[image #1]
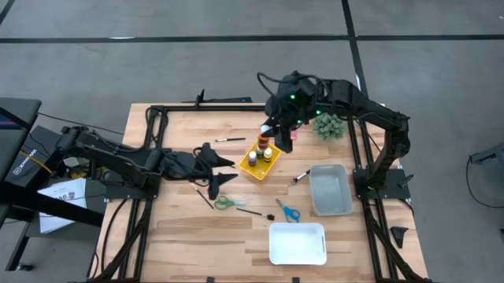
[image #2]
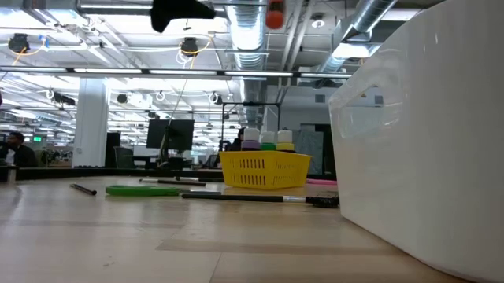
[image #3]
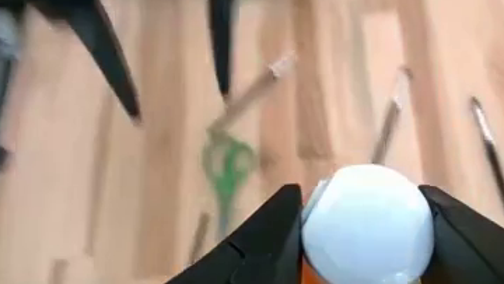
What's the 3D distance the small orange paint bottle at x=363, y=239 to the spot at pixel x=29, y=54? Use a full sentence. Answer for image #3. The estimated distance from the spot at pixel x=29, y=54 to the small orange paint bottle at x=363, y=239 is 64.3 centimetres.
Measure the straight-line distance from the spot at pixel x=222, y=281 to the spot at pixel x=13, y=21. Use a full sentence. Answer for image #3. The distance from the spot at pixel x=222, y=281 to the spot at pixel x=13, y=21 is 68.4 centimetres.
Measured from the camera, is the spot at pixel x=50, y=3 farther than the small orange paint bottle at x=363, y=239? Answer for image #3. yes
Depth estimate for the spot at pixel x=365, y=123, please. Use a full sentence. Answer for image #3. From where the picture was taken, the spot at pixel x=365, y=123 is about 49.3 centimetres away.
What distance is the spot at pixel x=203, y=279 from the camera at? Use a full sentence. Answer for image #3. Along the camera's viewing axis, the spot at pixel x=203, y=279 is 6.5 centimetres out.
